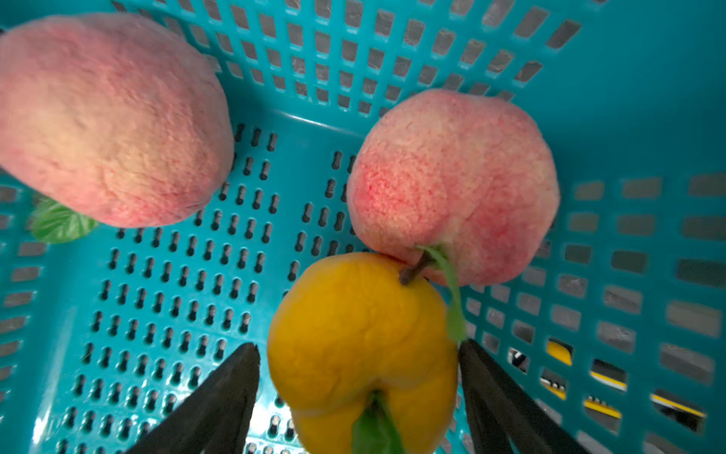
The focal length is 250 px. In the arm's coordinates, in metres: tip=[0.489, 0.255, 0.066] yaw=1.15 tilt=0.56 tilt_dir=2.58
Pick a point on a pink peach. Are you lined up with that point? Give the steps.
Pink peach: at (452, 184)
Where the gripper would land: (359, 364)
Gap right in the image ≈ 0.025 m
Gap up in the image ≈ 0.058 m
Image right, in the arm's axes = (cos(yaw), sin(yaw)) = (cos(1.15), sin(1.15)) = (0.408, 0.913)
Image up, in the arm's axes = (-sin(yaw), cos(yaw)) = (-0.913, 0.408)
Move = gap right * image right + gap up * image up = 0.025 * (0.408, 0.913) + 0.058 * (-0.913, 0.408) = (-0.043, 0.046) m
Goal = tip + move = (0.489, 0.255) + (-0.043, 0.046) = (0.446, 0.301) m
Distance to move = sqrt((-0.043)^2 + 0.046^2) = 0.063 m
Lined up (within 0.02 m)? 0.063 >= 0.02, so no
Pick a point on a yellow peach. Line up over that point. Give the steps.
Yellow peach: at (361, 334)
Where the gripper would land: (359, 364)
Gap right in the image ≈ -0.002 m
Gap up in the image ≈ 0.017 m
Image right, in the arm's axes = (cos(yaw), sin(yaw)) = (cos(1.15), sin(1.15)) = (0.408, 0.913)
Image up, in the arm's axes = (-sin(yaw), cos(yaw)) = (-0.913, 0.408)
Move = gap right * image right + gap up * image up = -0.002 * (0.408, 0.913) + 0.017 * (-0.913, 0.408) = (-0.016, 0.005) m
Goal = tip + move = (0.489, 0.255) + (-0.016, 0.005) = (0.473, 0.260) m
Distance to move = sqrt((-0.016)^2 + 0.005^2) = 0.017 m
Lined up already (within 0.02 m)? 0.017 < 0.02, so yes
